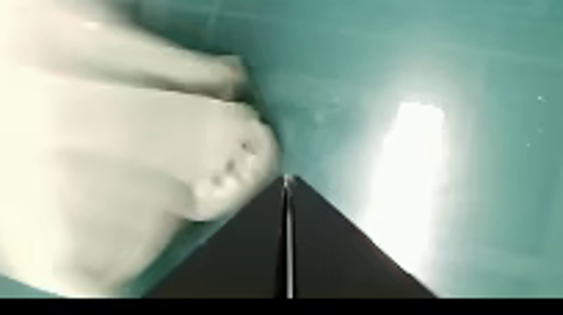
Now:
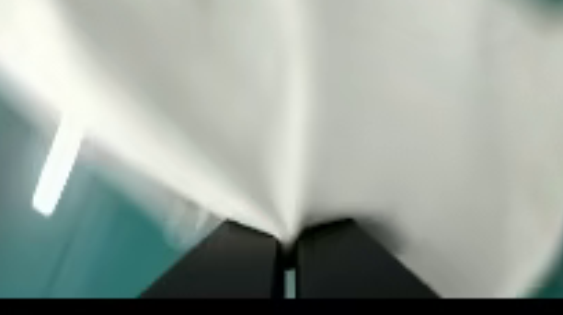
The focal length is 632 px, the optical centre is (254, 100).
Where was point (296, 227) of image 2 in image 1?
moved
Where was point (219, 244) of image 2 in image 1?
on the gripper
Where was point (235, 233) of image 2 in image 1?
on the gripper
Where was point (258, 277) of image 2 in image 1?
on the gripper
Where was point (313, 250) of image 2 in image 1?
on the gripper
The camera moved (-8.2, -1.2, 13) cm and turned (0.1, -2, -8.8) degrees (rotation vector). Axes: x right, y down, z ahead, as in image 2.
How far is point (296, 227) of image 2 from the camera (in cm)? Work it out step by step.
In image 1: it moved, so can't triangulate
Depth ≈ 14.2 cm
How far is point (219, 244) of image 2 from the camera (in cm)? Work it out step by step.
In image 1: it moves with the camera, so can't triangulate
Depth ≈ 12.2 cm
